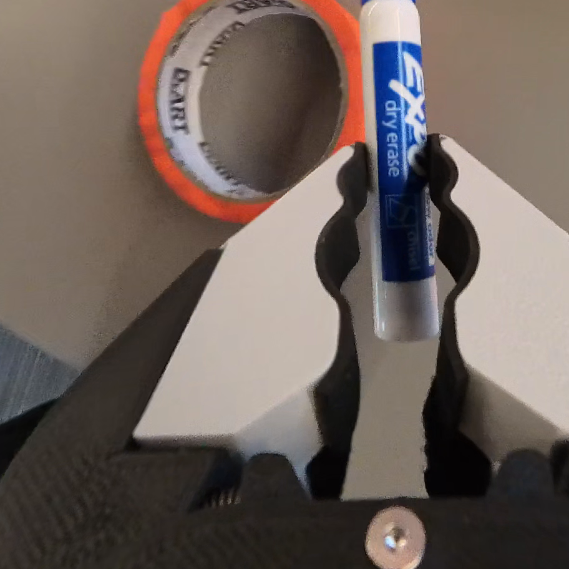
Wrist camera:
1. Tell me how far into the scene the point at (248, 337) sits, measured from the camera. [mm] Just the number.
83
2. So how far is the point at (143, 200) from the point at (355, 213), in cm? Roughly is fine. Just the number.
15
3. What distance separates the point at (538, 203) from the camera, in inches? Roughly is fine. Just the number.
7
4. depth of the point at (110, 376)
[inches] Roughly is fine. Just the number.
3
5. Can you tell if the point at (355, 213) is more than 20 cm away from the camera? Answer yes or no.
no
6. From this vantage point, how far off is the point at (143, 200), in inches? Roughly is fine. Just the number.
10
